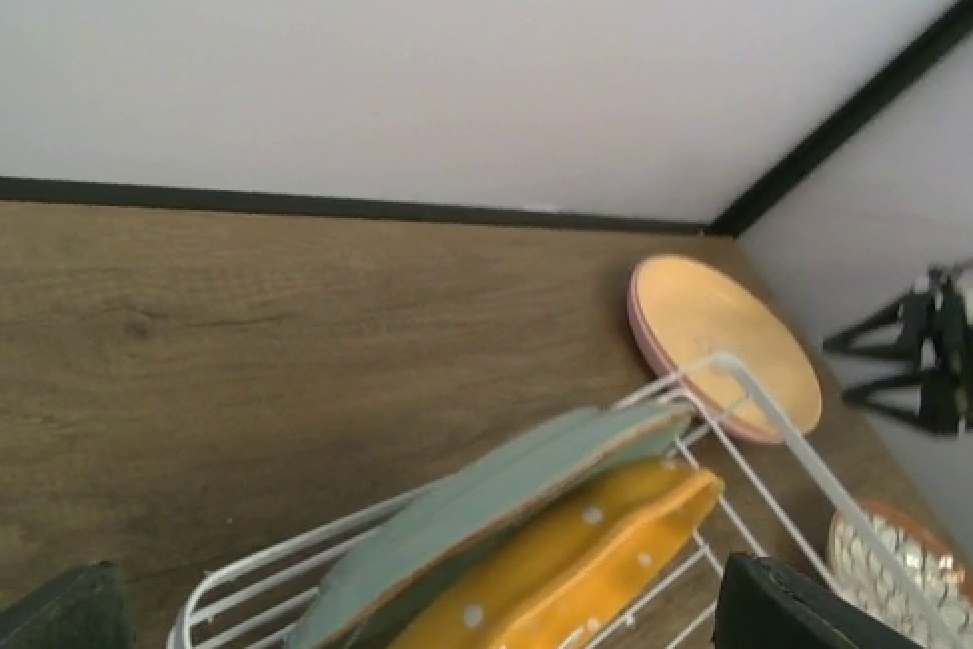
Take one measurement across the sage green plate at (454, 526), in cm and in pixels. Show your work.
Actual size ≈ 14.9 cm
Edges: (285, 641), (648, 404)
Apparent size = √((648 − 285)² + (641 − 404)²) = 434 px
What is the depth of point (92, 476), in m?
0.368
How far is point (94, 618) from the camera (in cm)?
8.5
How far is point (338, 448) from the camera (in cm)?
45.2
